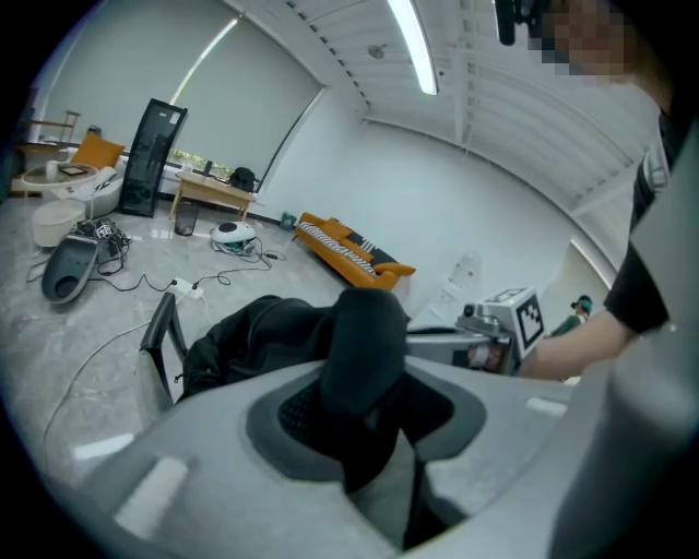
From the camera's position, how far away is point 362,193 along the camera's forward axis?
2596 mm

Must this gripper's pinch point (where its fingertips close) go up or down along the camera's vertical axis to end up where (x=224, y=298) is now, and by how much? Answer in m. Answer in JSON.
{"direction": "down", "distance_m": 0.098}

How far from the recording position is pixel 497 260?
1.788 m

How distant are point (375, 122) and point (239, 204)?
281.0cm

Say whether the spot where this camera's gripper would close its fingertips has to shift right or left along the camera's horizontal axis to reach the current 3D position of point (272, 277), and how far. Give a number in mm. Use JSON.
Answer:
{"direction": "left", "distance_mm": 799}

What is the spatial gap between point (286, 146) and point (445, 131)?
2.420 metres

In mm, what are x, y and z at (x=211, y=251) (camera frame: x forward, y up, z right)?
(1151, 207, -1281)

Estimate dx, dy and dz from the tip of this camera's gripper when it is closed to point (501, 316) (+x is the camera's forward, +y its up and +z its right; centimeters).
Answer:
(5.4, 0.3, 16.9)

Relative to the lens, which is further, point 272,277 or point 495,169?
point 495,169

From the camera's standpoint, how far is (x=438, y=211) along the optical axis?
2.110 m

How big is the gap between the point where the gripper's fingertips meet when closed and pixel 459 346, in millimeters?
99

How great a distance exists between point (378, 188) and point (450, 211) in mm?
1169

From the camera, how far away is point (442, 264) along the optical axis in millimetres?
2116

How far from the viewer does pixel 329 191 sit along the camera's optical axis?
9.387 feet

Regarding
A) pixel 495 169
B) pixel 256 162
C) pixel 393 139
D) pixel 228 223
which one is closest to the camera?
pixel 228 223

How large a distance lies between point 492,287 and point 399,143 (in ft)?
8.682

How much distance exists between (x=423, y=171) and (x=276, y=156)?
90.08 inches

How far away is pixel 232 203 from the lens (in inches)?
57.97

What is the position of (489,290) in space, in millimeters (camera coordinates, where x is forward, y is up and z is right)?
(1836, -205, 1724)

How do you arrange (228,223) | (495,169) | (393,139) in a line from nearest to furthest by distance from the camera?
(228,223), (495,169), (393,139)

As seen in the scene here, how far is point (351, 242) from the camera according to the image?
253.7 centimetres

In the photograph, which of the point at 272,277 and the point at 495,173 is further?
the point at 495,173

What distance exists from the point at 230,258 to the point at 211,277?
1.204 ft

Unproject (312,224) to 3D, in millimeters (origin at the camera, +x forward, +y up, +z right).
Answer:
(2512, 815, -725)

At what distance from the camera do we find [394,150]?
2.330m

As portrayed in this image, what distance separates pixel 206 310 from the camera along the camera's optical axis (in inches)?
29.25

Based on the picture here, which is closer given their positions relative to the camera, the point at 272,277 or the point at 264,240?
the point at 272,277
